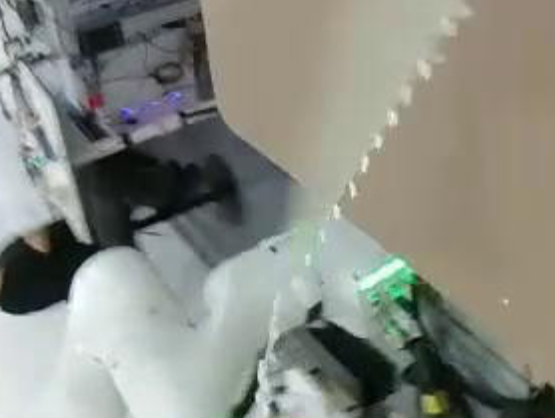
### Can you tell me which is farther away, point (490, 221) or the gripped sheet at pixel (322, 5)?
The gripped sheet at pixel (322, 5)

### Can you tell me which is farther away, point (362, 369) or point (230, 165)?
Point (230, 165)

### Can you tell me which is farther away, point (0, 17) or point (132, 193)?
Point (132, 193)

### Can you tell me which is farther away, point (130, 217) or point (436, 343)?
Point (130, 217)

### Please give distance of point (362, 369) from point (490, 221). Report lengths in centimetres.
58 centimeters

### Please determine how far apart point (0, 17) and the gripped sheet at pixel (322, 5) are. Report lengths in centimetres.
226 centimeters

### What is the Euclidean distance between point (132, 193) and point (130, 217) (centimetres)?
11 centimeters

